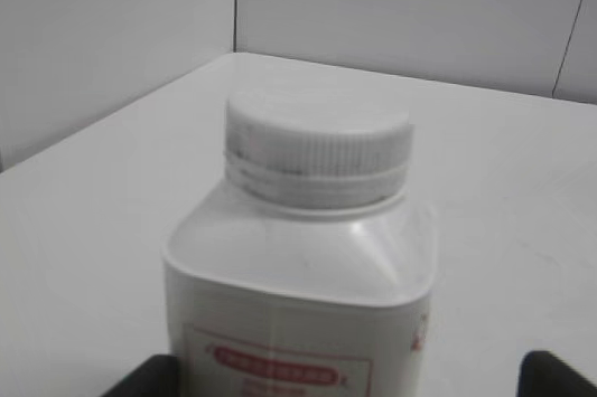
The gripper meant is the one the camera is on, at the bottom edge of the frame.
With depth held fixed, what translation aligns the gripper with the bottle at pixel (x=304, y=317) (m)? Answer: Adjust 0.009 m left and 0.025 m up.
